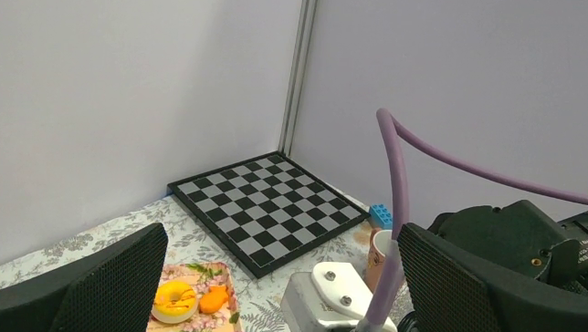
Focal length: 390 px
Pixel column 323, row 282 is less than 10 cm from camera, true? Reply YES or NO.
NO

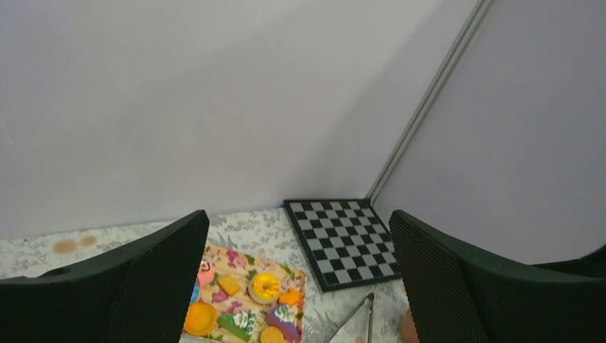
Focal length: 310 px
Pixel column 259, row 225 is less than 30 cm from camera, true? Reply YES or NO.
NO

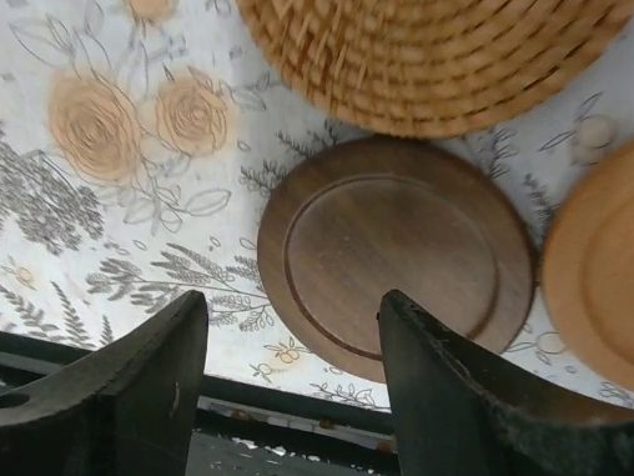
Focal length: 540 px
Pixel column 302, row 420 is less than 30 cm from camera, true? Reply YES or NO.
YES

